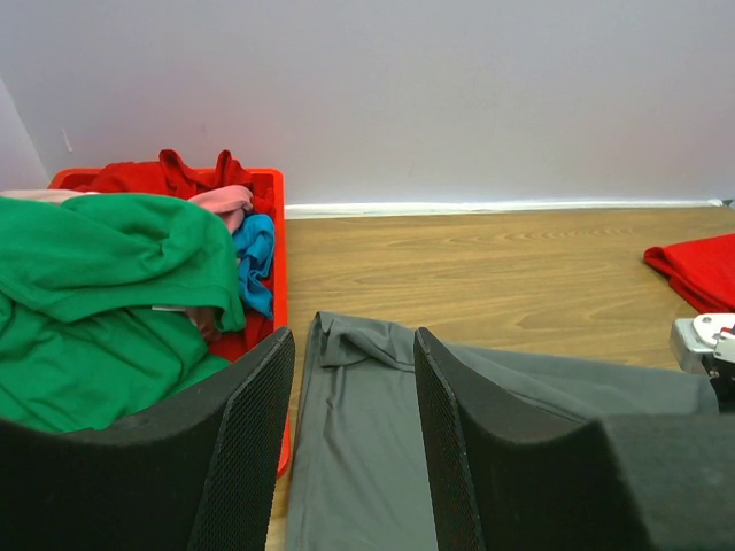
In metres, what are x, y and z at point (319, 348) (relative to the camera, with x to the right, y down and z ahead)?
(-0.058, 0.077, 0.517)

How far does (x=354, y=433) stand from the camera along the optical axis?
1.483ft

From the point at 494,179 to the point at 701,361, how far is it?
1.588 feet

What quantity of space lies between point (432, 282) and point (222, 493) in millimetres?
552

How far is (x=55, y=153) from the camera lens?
59.7 centimetres

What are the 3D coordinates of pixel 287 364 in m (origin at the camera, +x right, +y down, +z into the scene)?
(-0.026, 0.026, 0.139)

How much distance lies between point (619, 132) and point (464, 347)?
46.8 cm

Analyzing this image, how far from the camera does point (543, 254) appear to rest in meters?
0.69

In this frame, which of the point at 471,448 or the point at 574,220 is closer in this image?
the point at 471,448

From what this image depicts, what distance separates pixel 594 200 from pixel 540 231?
16.6cm

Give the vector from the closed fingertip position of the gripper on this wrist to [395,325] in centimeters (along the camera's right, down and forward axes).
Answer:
(3.6, 3.4, 38.7)

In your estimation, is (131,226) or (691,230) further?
(691,230)

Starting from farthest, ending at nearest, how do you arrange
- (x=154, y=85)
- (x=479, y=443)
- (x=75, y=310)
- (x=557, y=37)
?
(x=557, y=37) → (x=154, y=85) → (x=75, y=310) → (x=479, y=443)

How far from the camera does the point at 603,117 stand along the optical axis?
69.7 centimetres

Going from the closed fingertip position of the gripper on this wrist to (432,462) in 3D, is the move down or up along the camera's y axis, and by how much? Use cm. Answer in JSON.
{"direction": "down", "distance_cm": 2.5}

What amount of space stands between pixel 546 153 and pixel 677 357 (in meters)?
0.47

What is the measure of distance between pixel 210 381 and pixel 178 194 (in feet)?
1.51

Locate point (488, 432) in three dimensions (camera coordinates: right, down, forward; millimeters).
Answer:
(17, 21, 63)

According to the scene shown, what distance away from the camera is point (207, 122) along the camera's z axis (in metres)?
0.60

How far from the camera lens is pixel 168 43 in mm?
525

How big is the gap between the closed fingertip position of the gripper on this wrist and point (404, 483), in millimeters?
324

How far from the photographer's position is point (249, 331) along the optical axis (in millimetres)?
499

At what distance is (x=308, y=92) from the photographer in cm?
59.6

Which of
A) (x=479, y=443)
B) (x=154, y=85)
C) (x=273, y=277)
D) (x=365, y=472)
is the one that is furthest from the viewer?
(x=154, y=85)

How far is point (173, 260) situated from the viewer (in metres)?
0.40

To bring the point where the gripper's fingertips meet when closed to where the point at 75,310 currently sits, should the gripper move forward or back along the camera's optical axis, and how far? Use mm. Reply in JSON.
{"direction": "forward", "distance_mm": 216}

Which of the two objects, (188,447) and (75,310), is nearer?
(188,447)
